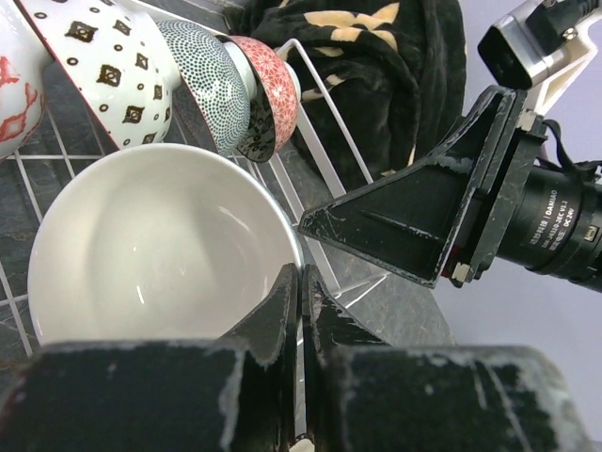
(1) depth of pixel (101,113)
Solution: 18.9 cm
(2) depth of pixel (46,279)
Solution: 14.7 cm
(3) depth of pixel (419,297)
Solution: 65.9 cm
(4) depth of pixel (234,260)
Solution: 17.2 cm
